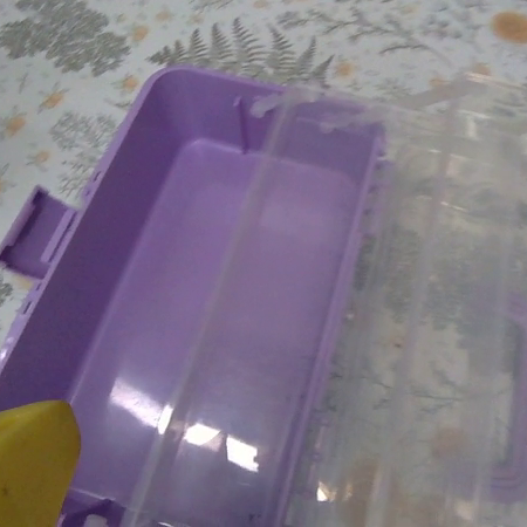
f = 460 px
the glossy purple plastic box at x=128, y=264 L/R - Left
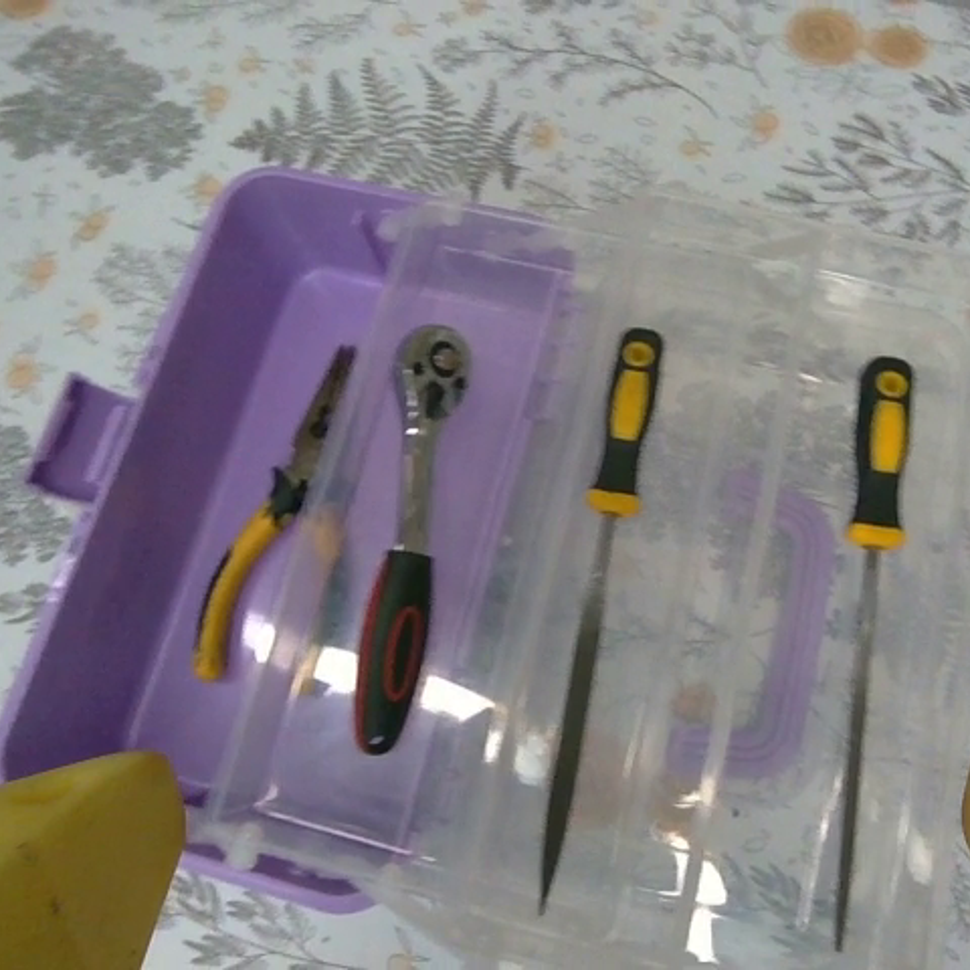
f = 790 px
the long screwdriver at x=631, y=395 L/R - Right
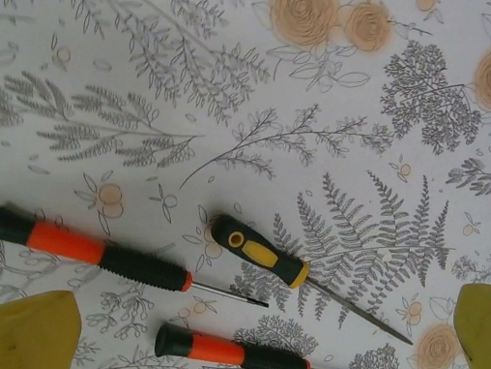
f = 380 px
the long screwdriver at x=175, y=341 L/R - Left
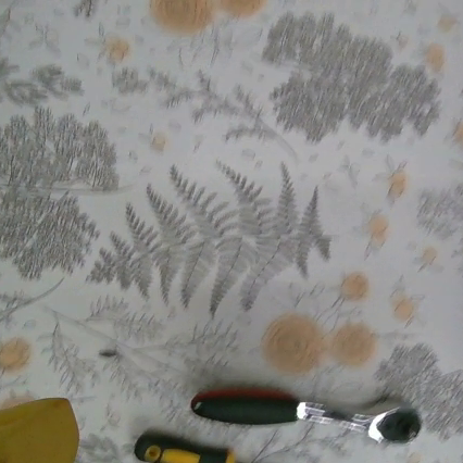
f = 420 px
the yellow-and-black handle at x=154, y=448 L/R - Left
